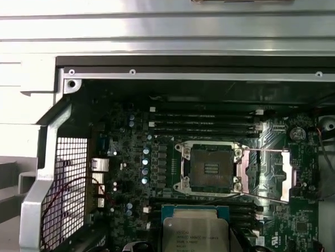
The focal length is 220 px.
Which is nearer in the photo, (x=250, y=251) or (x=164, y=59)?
(x=250, y=251)

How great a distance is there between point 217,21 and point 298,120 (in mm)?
188

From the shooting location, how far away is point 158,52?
34.6cm

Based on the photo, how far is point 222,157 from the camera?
30.4 cm

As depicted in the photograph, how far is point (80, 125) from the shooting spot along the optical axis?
234 mm

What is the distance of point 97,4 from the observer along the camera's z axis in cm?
35.9

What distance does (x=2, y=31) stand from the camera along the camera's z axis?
0.369 metres

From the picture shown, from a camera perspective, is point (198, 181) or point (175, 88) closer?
point (175, 88)

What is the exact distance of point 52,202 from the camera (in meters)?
0.202

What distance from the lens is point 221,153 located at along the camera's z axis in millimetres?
305

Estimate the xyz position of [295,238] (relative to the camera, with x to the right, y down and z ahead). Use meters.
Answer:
(0.170, 0.149, 0.292)

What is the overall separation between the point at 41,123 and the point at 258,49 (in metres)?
0.307

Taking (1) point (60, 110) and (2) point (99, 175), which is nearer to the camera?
(1) point (60, 110)

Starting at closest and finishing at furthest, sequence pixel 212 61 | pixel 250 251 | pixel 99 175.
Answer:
pixel 250 251 < pixel 212 61 < pixel 99 175

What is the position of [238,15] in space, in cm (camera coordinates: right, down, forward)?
(10.9, -16.8, 34.1)

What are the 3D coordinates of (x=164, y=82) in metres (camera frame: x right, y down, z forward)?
(-0.003, -0.036, 0.184)

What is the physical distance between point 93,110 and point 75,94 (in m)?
0.059

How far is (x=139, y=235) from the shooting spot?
307mm

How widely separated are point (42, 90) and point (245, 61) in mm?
160

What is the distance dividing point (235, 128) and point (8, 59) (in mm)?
381

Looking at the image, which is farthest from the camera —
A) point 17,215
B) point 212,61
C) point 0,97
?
point 0,97

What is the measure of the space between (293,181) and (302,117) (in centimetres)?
10.3

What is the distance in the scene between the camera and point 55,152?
189 millimetres
